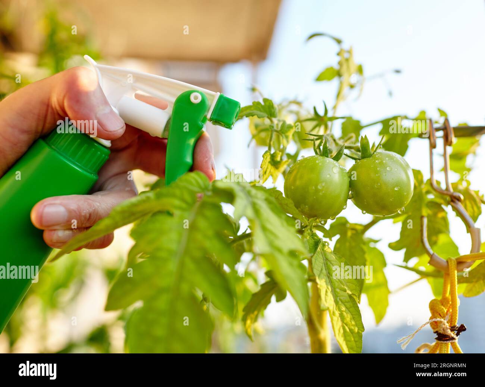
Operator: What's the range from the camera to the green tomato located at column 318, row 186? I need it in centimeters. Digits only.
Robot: 30
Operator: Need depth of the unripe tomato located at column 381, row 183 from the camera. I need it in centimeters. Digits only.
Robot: 31
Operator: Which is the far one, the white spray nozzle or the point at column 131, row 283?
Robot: white spray nozzle
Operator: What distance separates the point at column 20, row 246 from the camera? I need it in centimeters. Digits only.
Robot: 32
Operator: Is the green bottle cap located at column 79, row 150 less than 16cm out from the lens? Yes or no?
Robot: no
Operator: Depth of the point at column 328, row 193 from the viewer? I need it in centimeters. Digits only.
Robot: 30
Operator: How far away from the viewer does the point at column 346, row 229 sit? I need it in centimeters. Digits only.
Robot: 38
